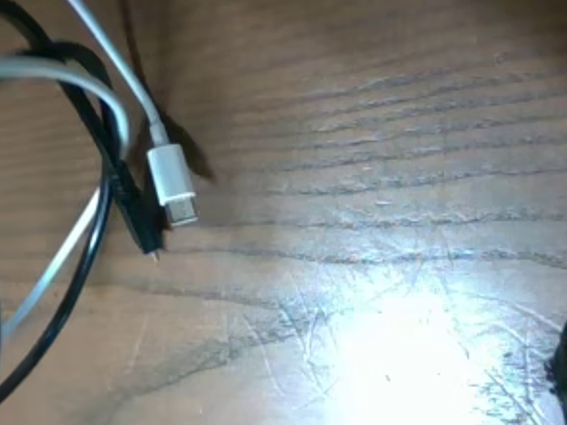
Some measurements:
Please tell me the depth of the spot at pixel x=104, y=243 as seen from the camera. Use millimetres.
Approximately 204 millimetres.
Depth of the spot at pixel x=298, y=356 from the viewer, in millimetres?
Somewhere near 189 millimetres.
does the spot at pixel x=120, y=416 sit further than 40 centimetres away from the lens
Nope.
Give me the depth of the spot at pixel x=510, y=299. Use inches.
About 6.5 inches.
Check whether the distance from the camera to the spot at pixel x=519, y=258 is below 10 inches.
Yep.
